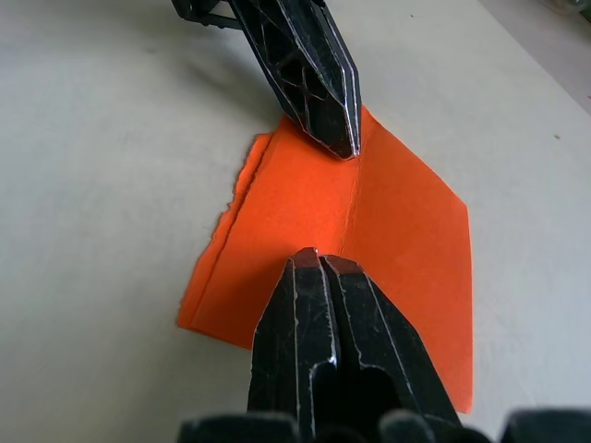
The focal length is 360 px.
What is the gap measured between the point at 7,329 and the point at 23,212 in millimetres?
31

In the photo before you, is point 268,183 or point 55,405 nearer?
point 55,405

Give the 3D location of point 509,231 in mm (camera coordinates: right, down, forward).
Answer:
(93, 5, 154)

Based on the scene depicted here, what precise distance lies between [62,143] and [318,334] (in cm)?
9.6

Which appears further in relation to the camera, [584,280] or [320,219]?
[584,280]

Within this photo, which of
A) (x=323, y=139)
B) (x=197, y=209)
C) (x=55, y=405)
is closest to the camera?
(x=55, y=405)

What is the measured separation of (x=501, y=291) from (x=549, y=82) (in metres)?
0.208

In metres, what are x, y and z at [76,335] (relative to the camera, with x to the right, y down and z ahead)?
(-0.051, 0.027, 0.083)

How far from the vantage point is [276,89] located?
0.436ft

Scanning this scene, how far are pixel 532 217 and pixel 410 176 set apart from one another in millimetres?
68

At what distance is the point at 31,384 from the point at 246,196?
0.236 ft

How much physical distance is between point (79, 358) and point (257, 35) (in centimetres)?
11.1

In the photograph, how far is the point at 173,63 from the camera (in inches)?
5.45

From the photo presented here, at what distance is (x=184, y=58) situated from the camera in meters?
0.141

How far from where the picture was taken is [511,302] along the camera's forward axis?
0.133 metres

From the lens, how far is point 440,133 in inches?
6.92

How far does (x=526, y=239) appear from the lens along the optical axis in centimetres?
15.5

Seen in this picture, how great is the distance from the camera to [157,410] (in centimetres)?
8.0

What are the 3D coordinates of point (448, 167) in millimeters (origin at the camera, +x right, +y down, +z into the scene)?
(70, -24, 162)

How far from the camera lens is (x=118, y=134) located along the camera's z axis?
0.376 ft

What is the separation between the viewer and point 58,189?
0.327ft

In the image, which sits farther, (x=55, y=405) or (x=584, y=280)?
(x=584, y=280)

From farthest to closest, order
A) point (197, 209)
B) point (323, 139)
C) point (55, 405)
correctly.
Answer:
point (323, 139) > point (197, 209) > point (55, 405)
